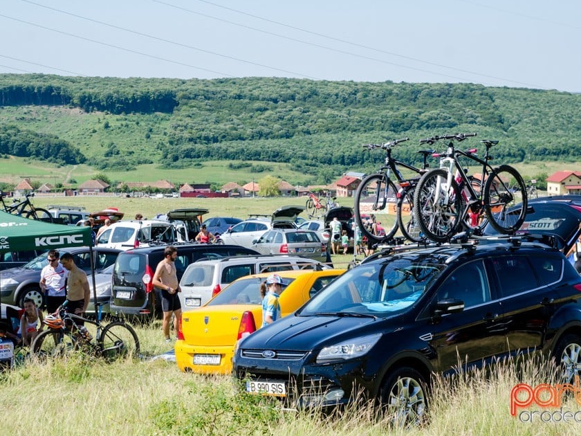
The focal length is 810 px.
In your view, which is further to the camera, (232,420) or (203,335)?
(203,335)

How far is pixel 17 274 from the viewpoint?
62.4 feet

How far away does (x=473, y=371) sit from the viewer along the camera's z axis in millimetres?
7969

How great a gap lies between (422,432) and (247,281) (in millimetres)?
5236

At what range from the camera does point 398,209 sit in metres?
9.73

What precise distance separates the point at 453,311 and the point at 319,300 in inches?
64.6

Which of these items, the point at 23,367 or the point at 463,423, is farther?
the point at 23,367

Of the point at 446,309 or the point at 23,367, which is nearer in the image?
the point at 446,309

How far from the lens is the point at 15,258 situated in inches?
823

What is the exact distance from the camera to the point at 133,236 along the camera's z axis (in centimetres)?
2469

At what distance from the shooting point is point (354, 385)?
7.08 m

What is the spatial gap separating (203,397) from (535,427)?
3133 mm

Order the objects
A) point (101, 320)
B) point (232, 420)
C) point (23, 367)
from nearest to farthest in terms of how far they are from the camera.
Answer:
1. point (232, 420)
2. point (23, 367)
3. point (101, 320)

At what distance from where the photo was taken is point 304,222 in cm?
4169

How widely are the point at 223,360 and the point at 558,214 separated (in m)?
8.20

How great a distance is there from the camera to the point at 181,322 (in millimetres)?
10848

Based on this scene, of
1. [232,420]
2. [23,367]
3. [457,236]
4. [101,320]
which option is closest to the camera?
[232,420]

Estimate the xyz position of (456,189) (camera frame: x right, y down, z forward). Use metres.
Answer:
(2.00, -0.34, 9.79)

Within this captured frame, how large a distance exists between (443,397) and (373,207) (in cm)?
324

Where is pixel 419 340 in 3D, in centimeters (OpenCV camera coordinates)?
(120, 115, 759)

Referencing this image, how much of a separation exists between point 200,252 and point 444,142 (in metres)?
8.06

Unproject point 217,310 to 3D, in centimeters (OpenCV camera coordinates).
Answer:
(-95, 120, 1060)

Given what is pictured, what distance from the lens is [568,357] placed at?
906cm
